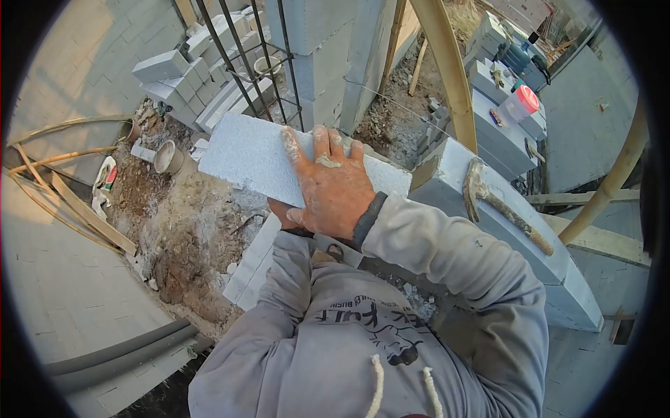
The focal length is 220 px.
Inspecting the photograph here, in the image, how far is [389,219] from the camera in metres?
0.196

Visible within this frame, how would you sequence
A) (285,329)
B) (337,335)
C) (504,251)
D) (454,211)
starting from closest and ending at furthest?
(504,251) → (337,335) → (285,329) → (454,211)

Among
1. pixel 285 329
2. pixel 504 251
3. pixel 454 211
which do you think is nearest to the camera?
pixel 504 251

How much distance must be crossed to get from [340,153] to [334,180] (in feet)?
0.137

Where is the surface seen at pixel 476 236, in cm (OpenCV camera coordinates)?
(15.9, 3.5, 19.0)

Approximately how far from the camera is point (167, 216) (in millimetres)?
1503

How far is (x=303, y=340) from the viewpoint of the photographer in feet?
0.693

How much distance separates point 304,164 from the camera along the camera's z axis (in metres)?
0.249

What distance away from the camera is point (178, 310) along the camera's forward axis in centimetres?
140.2

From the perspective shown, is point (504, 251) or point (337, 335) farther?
point (337, 335)

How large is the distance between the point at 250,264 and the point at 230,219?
592 millimetres

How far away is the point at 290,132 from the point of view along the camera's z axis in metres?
0.263

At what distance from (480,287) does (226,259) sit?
158.9cm

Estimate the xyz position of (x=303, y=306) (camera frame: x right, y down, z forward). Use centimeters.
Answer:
(-4.7, 18.9, 36.2)

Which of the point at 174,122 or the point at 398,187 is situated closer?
the point at 398,187

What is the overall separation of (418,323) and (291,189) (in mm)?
269

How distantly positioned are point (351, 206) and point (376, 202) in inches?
1.01

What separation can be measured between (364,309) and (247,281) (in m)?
0.888

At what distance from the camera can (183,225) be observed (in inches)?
58.41

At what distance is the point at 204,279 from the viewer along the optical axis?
1.425 m

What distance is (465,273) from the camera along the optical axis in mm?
180

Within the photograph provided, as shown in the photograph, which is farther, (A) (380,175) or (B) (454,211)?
(B) (454,211)

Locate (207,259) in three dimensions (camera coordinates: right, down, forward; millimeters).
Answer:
(-957, 439, 1459)
